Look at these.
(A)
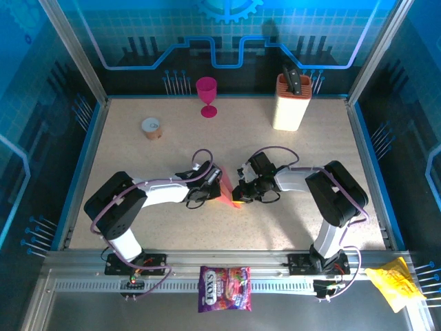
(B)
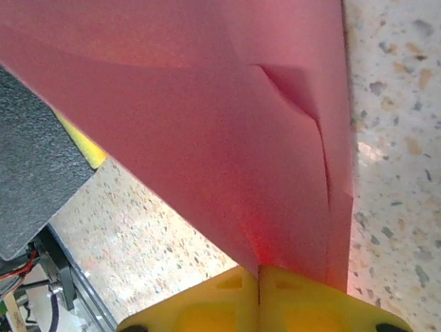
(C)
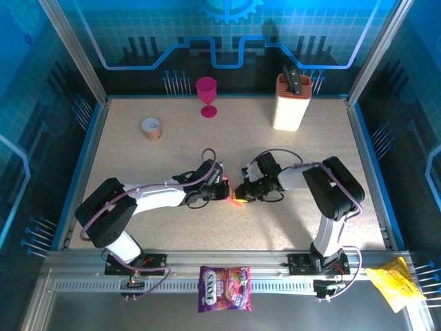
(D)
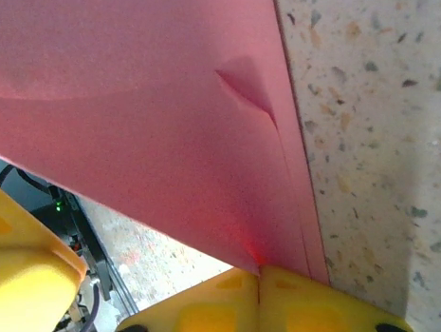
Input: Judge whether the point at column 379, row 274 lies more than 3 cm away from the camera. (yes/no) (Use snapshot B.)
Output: Yes.
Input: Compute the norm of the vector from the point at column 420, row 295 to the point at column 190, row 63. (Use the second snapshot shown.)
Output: That's roughly 6.4 cm.
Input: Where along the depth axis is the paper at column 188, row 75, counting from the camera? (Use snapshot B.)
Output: It's roughly 7.5 cm from the lens.
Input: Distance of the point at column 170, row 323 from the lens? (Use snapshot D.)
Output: It's roughly 6.8 cm from the lens.
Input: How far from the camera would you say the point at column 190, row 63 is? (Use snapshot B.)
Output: Approximately 7.4 cm.
